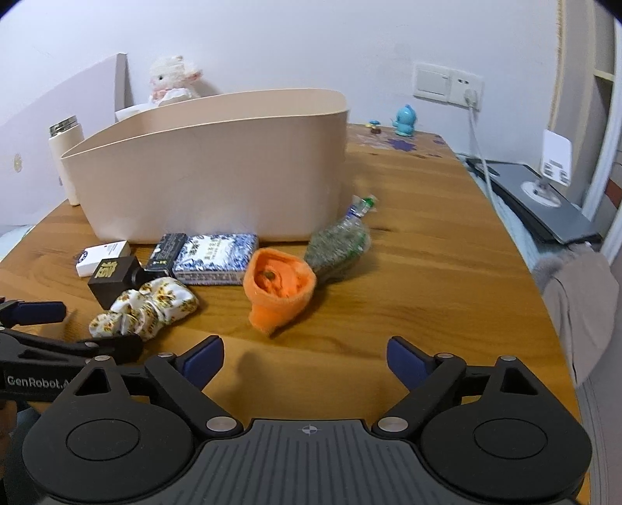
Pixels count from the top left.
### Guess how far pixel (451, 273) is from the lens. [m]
0.234

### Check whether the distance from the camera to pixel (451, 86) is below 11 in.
nope

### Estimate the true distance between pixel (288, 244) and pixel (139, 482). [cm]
24.0

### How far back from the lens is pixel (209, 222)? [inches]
9.4

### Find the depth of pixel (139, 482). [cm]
3.5

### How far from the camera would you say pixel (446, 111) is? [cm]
56.4

